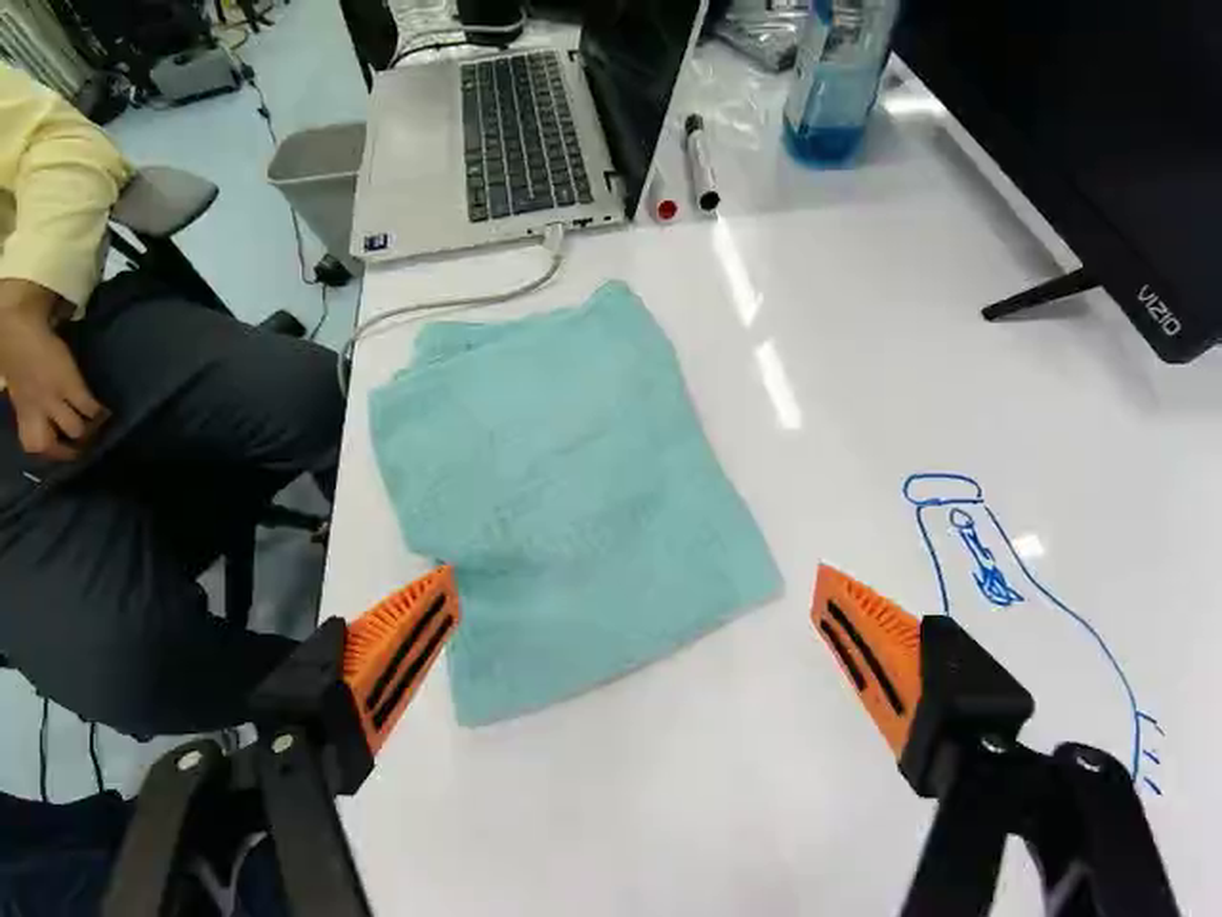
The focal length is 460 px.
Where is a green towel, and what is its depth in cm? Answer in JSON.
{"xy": [548, 467], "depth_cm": 24.6}
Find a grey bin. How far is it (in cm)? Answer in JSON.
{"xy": [316, 163], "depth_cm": 124.2}
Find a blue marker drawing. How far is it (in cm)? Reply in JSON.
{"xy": [965, 535], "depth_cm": 25.0}
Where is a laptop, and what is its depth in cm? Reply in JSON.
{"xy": [506, 144], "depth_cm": 41.6}
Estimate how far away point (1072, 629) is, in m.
0.226
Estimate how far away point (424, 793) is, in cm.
20.6
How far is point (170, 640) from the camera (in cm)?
47.1
